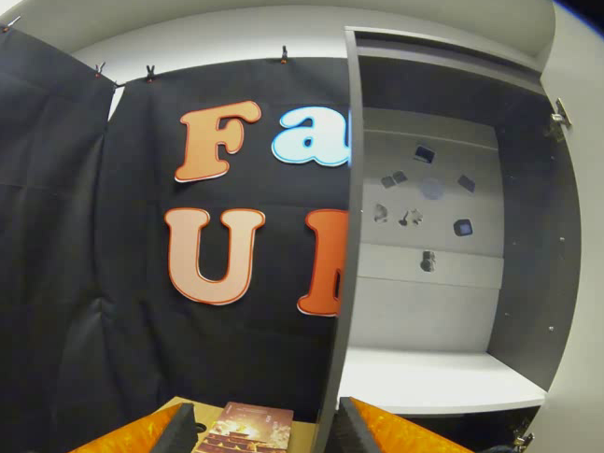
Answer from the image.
The distance from the camera to the cabinet at (x=414, y=238) is 58.1 centimetres.
Measured in 3D, the distance from the spot at pixel (x=268, y=219) to the cabinet at (x=414, y=238) is 38.7 centimetres.
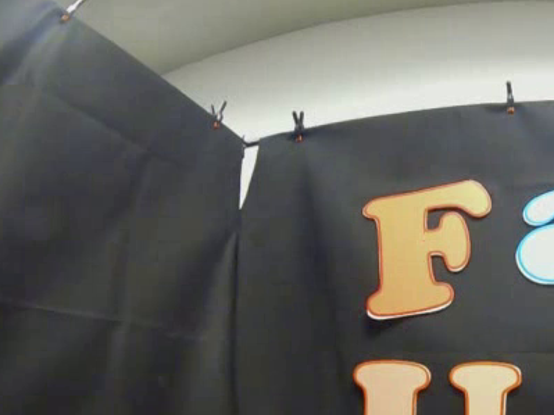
The distance from the camera to the spot at pixel (x=471, y=256) is 78.6 centimetres.
Measured in 3D, the distance from the spot at pixel (x=364, y=79) to the spot at pixel (x=471, y=256) is 135.4 centimetres.
